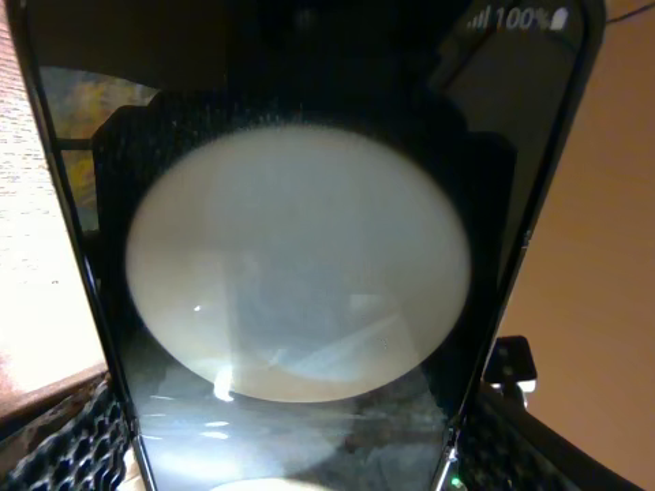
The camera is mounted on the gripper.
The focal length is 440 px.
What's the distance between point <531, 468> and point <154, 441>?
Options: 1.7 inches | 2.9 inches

2.9 inches

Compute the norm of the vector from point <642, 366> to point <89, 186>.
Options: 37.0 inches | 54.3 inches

37.0 inches

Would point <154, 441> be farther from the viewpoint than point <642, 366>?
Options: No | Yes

No

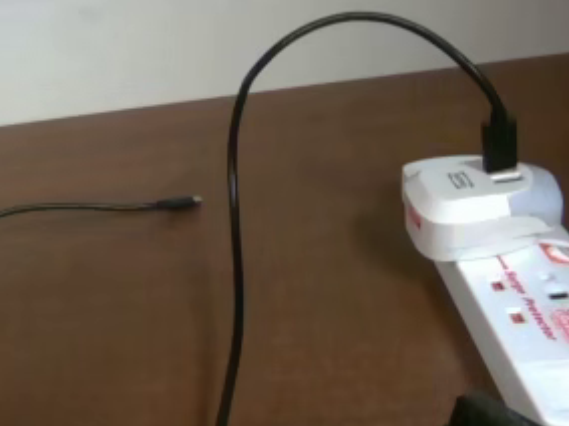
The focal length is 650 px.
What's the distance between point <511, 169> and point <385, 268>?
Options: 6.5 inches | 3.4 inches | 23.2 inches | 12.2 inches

3.4 inches

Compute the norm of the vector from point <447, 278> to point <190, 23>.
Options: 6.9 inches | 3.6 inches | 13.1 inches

13.1 inches

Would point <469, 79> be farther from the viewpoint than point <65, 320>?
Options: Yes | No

Yes

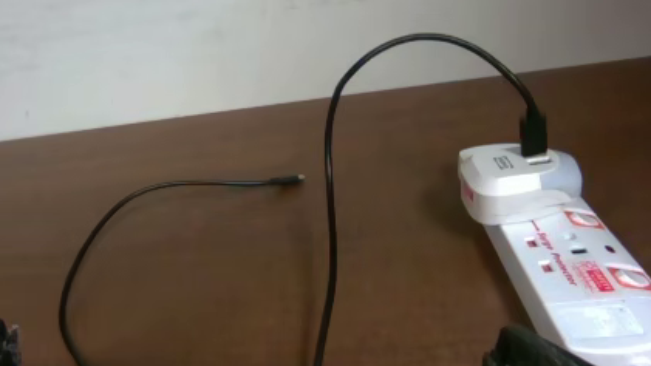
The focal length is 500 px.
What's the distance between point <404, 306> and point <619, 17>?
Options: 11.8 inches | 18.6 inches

18.6 inches

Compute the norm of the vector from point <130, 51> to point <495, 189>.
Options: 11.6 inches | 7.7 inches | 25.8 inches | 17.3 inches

17.3 inches

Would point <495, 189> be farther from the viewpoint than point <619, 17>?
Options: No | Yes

No

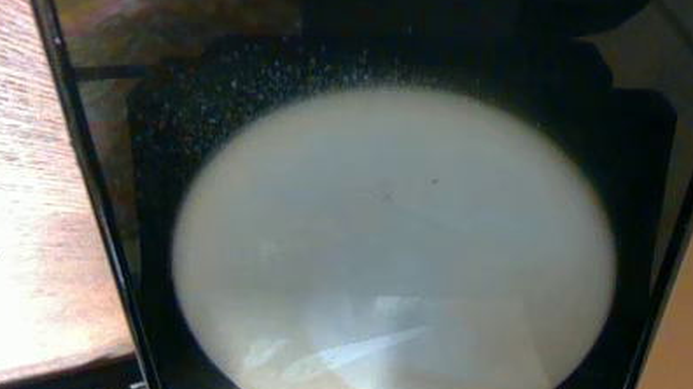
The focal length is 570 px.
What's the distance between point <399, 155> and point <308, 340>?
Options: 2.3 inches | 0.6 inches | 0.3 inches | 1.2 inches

1.2 inches

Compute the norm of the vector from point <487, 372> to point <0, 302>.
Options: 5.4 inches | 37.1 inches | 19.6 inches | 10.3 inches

10.3 inches

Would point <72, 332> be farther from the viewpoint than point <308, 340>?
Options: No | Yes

Yes

